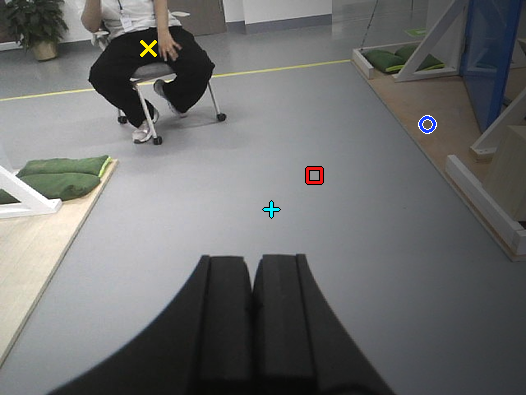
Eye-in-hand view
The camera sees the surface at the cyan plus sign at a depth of 6 ft.
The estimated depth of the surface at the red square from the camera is 6 ft.
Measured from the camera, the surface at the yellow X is 7 ft away.
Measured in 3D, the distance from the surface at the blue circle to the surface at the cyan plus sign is 3 ft.
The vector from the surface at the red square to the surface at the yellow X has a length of 4 ft.
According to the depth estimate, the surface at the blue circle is 7 ft from the camera.
